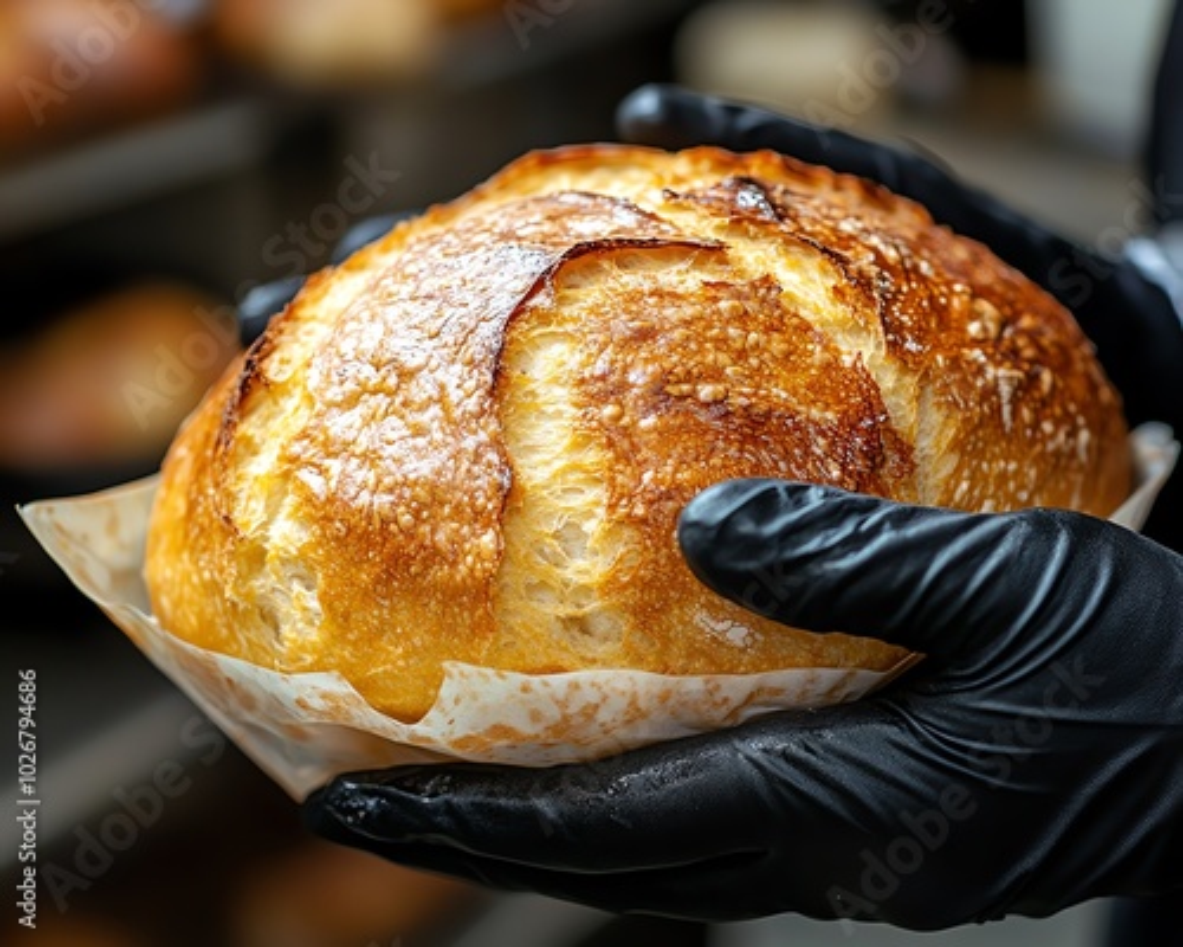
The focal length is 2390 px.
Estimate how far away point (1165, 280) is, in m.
0.539
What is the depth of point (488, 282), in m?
0.412
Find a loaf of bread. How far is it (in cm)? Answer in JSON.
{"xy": [602, 422], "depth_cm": 39.9}
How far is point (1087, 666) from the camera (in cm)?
38.7
